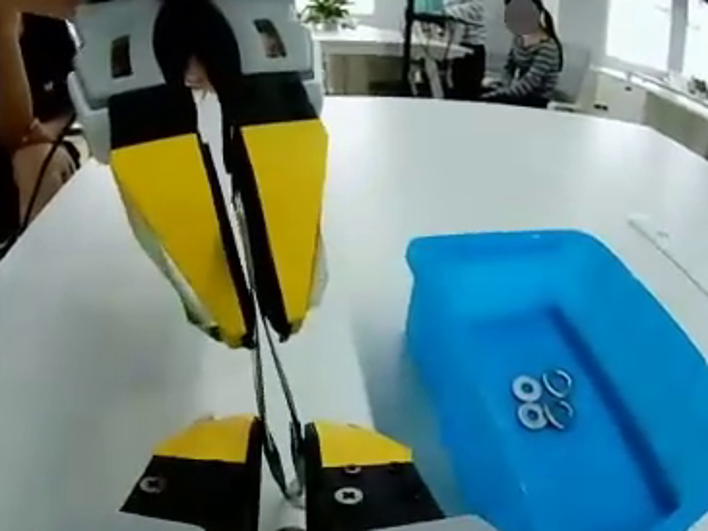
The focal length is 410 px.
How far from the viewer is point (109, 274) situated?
0.230 metres

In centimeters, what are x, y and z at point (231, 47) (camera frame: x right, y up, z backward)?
(-3.5, 6.5, -10.6)

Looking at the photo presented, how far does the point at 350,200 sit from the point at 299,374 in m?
0.184

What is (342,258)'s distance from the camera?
0.880 feet

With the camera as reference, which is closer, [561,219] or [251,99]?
[251,99]

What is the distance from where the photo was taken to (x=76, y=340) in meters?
0.181

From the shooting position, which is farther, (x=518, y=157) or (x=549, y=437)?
(x=518, y=157)

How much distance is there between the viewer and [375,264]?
10.43 inches

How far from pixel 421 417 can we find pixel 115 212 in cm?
28.0

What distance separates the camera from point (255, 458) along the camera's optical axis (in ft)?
0.283

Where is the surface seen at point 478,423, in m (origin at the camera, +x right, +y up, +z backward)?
(0.045, -0.055, -0.132)

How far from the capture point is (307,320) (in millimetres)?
217

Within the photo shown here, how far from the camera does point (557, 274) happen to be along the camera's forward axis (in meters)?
0.221

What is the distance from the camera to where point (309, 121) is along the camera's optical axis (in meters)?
0.094

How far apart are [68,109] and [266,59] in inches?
41.88

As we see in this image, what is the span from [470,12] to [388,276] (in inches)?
75.53

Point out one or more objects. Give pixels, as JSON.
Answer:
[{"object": "tweezers", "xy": [270, 380]}, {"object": "blue container", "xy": [635, 324]}]
